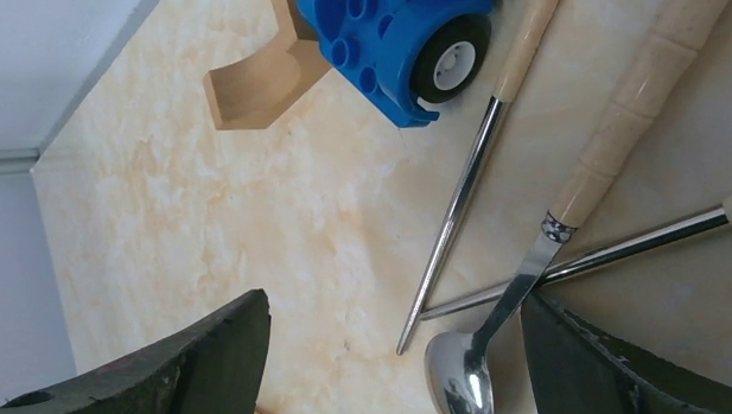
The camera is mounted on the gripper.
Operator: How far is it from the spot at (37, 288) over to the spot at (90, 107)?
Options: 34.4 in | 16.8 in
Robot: 16.8 in
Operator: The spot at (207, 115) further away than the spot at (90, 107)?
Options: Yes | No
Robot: No
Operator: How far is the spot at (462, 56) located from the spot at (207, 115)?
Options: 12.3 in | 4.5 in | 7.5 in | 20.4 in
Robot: 7.5 in
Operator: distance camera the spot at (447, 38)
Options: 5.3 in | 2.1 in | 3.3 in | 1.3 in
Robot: 5.3 in
